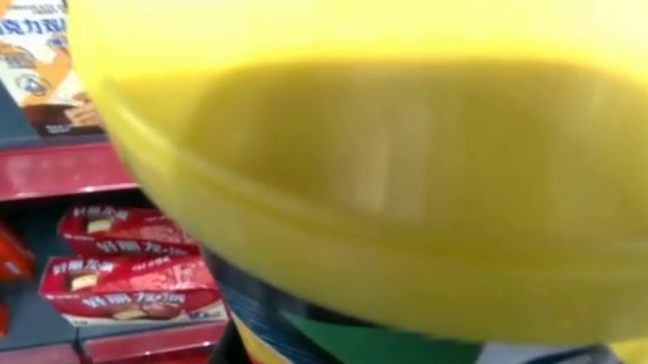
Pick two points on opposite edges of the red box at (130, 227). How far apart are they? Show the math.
Physical size ~ 6.5 cm
Edges: (130, 208), (130, 255)
Size in the image = 255 - 208 = 47 px
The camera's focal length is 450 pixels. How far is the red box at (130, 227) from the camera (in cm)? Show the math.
Distance = focal length * physical size / size in the image = 450 * 6.5 / 47 = 62.2 cm
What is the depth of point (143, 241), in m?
0.615
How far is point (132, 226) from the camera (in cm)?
61.6
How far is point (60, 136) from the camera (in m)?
0.364
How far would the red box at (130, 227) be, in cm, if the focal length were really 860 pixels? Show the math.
Distance = focal length * physical size / size in the image = 860 * 6.5 / 47 = 118.9 cm
